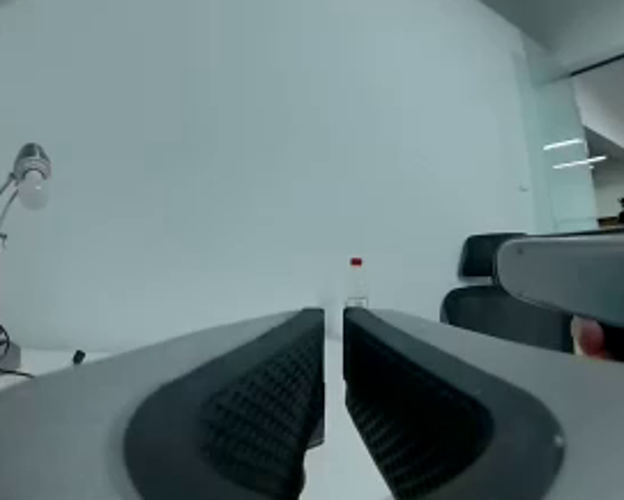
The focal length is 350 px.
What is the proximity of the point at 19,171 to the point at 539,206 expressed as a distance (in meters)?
2.100

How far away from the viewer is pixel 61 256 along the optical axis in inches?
27.97

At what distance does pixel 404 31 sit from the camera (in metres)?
1.191

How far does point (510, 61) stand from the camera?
1614 mm

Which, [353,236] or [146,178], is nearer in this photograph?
[146,178]

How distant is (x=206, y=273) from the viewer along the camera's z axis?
87.1cm

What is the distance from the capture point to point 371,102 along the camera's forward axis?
110.6 cm

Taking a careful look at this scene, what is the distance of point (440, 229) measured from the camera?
127.5 centimetres

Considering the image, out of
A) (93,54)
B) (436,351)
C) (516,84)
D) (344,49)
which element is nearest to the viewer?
(436,351)

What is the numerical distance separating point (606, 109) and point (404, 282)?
152.26 inches

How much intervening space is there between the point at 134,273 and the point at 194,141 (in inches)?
13.84

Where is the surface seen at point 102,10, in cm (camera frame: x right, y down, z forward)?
(-56.9, -58.2, 68.4)

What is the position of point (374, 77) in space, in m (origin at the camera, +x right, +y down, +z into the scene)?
(0.223, -0.605, 1.110)

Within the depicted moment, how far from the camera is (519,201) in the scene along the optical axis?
1.579m

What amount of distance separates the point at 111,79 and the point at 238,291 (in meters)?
0.623

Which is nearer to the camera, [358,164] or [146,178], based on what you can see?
[146,178]

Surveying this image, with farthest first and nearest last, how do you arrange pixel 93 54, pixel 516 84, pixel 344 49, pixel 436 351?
pixel 516 84
pixel 344 49
pixel 93 54
pixel 436 351

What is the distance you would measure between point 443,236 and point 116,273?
1.076 m

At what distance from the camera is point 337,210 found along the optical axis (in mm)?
1048

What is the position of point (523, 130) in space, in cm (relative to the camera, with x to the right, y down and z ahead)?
(117.0, -59.8, 163.0)

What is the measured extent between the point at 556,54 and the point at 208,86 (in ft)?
8.891

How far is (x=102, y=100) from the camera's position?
28.28 inches

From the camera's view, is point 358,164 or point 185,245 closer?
point 185,245
